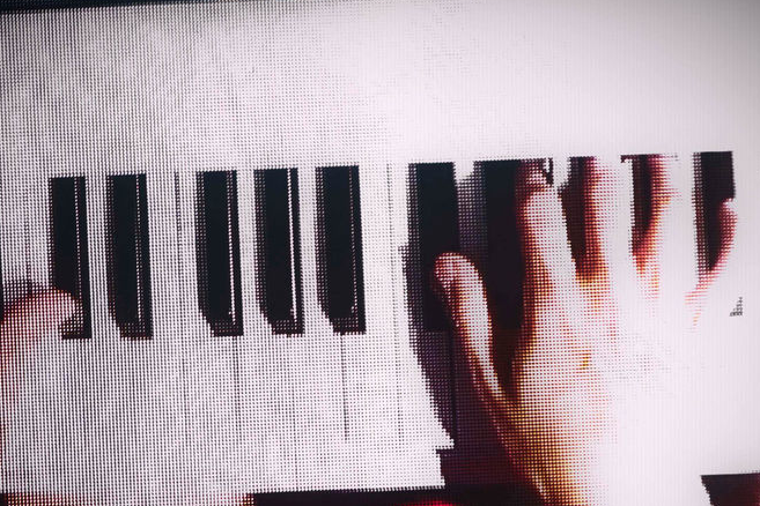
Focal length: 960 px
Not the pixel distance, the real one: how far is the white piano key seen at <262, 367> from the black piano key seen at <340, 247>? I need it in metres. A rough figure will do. approx. 0.07 m
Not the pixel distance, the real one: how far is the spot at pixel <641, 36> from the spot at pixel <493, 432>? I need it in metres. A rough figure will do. approx. 0.20 m
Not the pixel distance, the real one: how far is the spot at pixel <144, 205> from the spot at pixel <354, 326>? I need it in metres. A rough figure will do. approx. 0.12 m
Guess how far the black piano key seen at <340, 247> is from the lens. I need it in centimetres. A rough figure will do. approx. 46 cm
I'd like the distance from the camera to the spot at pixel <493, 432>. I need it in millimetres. approx. 456 mm
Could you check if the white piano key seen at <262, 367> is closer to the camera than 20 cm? nope
